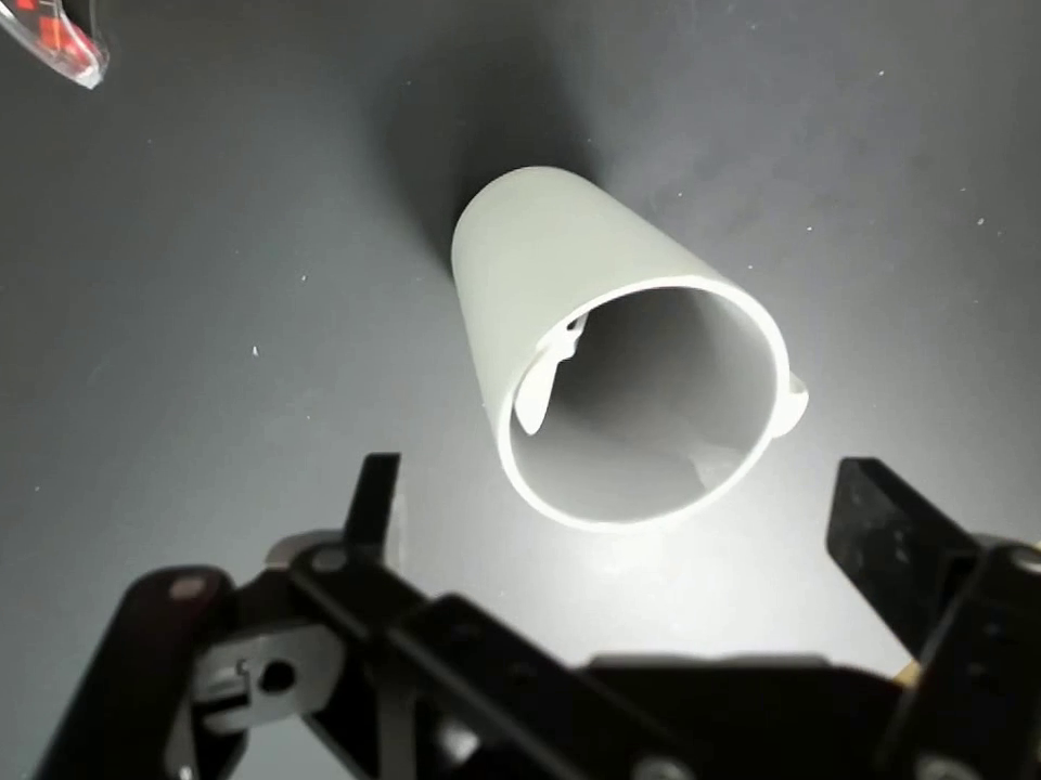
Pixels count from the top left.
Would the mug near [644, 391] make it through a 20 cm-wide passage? yes
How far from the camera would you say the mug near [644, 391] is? 28.3 cm
